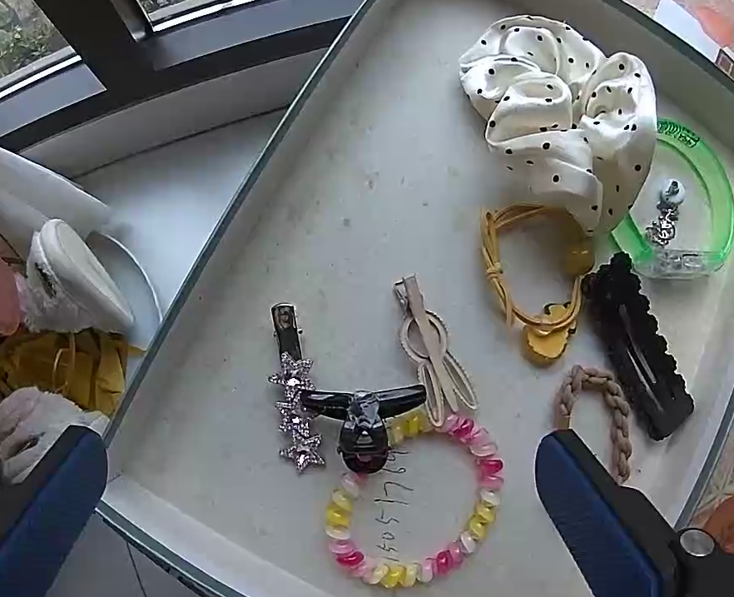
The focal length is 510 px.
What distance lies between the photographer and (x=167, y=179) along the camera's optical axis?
0.783 meters

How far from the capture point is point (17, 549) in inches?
2.37

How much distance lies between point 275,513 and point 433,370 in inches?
3.29

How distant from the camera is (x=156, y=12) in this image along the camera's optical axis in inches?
24.97

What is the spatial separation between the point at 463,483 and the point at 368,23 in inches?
7.50

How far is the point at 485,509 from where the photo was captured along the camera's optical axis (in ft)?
0.614

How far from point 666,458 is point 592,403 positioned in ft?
0.168

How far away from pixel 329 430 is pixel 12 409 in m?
0.534

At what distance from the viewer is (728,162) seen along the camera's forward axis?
0.722ft

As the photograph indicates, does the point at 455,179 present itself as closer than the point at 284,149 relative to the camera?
No

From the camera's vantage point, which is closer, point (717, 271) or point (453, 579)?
point (453, 579)

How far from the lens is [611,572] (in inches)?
2.92

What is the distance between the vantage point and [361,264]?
201 mm

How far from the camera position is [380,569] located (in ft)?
0.596

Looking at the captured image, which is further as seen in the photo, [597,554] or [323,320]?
[323,320]

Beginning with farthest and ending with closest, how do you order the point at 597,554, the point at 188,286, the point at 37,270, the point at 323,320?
the point at 37,270, the point at 323,320, the point at 188,286, the point at 597,554

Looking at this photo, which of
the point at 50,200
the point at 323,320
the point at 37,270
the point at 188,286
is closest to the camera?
the point at 188,286

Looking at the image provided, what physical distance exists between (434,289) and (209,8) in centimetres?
65.2

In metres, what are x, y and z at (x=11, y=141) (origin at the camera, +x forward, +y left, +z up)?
(0.621, 0.540, 0.241)

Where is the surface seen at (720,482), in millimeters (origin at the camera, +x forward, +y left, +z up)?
(200, -178, -92)

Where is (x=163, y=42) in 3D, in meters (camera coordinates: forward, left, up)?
(0.624, 0.283, 0.366)

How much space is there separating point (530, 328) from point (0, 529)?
182mm

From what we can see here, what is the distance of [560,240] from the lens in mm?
204
